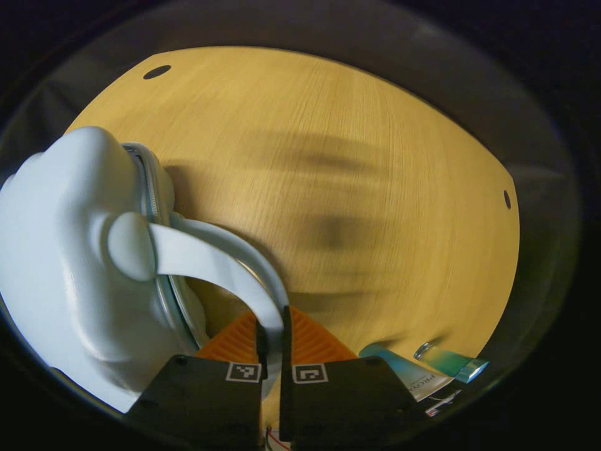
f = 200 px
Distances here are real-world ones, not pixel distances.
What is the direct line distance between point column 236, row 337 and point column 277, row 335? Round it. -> About 3cm.
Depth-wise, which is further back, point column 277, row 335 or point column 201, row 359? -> Point column 277, row 335.
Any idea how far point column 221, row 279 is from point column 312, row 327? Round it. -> About 7cm.
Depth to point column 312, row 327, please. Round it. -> About 11cm.
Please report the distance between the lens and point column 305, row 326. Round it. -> About 11cm.
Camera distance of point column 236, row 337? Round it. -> About 10cm.
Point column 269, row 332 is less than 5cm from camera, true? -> No.
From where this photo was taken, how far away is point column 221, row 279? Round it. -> About 10cm.
